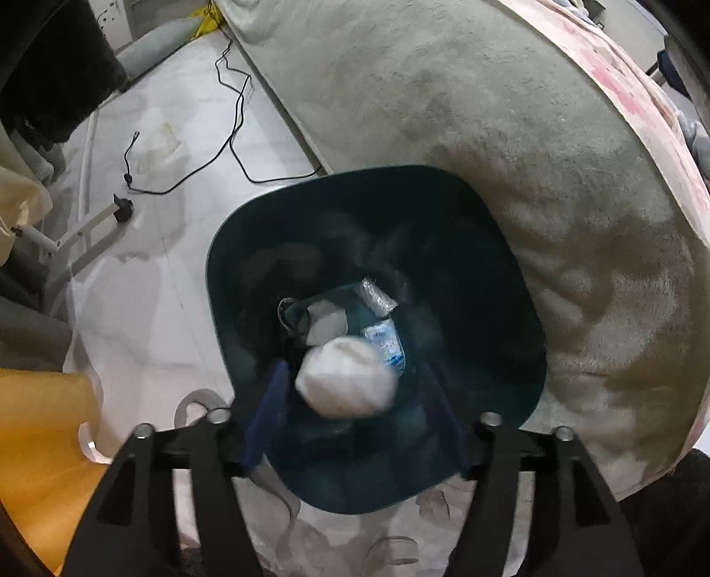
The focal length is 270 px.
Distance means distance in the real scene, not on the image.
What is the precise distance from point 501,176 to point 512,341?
0.477 ft

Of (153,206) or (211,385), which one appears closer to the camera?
(211,385)

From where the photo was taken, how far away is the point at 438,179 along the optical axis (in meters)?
0.19

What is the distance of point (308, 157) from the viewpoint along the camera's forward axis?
506 mm

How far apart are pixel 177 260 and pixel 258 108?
1.352 ft

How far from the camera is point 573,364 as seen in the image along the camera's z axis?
143 mm

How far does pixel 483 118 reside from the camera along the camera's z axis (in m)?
0.14

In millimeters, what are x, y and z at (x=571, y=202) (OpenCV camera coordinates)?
(130, -55, 116)

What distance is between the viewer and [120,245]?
393 mm

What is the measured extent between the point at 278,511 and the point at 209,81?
1.05 metres

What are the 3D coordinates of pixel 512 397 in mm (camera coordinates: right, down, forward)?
(144, 93, 203)

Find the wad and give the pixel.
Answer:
(344, 382)

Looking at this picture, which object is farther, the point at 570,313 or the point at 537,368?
the point at 537,368

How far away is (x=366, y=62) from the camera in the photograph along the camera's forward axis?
0.20 metres

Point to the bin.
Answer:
[231, 284]

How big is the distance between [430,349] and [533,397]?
207 millimetres

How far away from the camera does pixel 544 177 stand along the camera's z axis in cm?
12.6

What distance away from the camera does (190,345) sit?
388 mm

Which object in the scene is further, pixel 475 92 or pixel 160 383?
pixel 160 383
